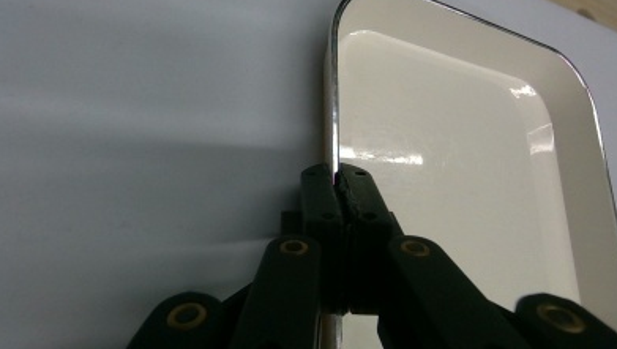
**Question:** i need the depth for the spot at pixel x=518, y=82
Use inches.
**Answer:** 7.4 in.

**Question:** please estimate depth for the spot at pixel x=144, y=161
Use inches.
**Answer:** 4.0 in.

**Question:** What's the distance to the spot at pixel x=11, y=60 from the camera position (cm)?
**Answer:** 9.0 cm.

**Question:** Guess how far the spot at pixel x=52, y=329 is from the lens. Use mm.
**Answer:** 86 mm.

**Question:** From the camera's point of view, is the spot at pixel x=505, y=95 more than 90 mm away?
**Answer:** Yes.

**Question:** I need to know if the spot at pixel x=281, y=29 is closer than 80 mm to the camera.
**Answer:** No.

